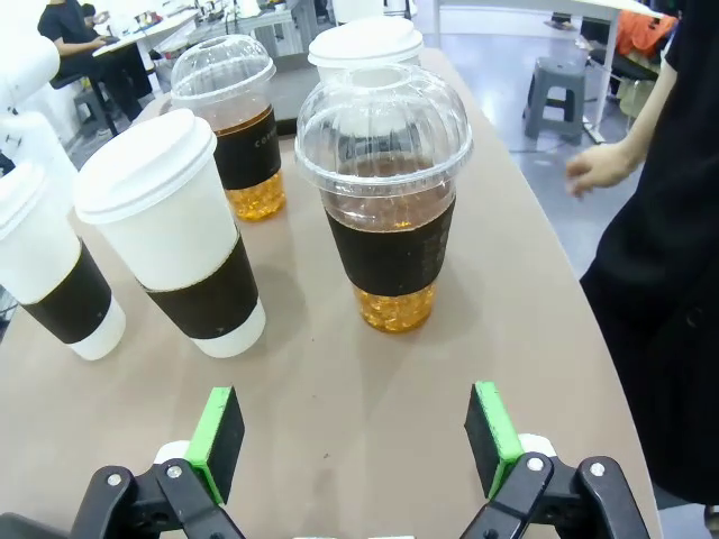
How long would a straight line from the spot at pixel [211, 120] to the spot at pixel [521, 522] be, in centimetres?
32.5 cm
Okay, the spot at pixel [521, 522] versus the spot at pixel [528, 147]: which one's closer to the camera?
the spot at pixel [521, 522]
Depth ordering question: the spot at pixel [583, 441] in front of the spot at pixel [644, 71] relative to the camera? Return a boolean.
true
